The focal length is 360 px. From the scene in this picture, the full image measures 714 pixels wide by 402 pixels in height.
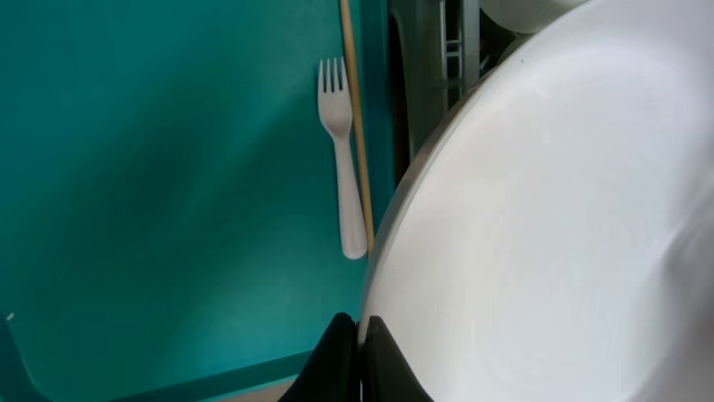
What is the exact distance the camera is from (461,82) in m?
0.219

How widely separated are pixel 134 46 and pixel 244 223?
0.460ft

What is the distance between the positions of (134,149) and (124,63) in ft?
0.183

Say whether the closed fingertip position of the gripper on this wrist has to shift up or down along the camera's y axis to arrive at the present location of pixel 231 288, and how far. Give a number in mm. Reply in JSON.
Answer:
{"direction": "down", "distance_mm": 36}

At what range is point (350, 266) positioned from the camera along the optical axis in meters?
0.319

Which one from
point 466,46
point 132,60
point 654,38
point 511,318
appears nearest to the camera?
point 654,38

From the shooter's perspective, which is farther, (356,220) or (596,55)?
(356,220)

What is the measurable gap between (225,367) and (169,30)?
267 mm

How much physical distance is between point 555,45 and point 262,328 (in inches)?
11.55

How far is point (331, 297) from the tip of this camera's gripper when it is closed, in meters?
0.234

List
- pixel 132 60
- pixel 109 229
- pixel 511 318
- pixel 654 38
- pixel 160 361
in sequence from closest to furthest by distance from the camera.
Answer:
1. pixel 654 38
2. pixel 511 318
3. pixel 132 60
4. pixel 109 229
5. pixel 160 361

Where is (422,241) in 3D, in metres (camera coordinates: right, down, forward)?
(0.021, 0.013, 0.118)

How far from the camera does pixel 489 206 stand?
4.82 inches

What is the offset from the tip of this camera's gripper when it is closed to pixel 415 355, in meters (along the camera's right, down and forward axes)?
(0.020, 0.018, 0.028)

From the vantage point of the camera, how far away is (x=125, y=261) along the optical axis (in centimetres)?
26.6

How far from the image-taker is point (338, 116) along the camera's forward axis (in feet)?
0.899

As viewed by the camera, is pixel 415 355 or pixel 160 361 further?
pixel 160 361

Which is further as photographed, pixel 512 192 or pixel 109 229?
pixel 109 229

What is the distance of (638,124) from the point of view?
0.126 meters

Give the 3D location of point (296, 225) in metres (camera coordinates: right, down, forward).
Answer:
(-0.050, 0.018, 0.295)

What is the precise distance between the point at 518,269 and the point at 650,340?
0.076 metres

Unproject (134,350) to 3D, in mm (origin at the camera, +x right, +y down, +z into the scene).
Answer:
(-178, 117, 285)

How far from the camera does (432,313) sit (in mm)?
124

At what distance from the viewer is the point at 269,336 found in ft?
1.036

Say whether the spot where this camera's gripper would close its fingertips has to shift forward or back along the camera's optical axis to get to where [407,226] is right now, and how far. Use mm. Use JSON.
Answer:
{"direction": "forward", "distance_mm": 19}

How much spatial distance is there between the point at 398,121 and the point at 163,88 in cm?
16.8

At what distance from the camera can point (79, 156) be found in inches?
9.46
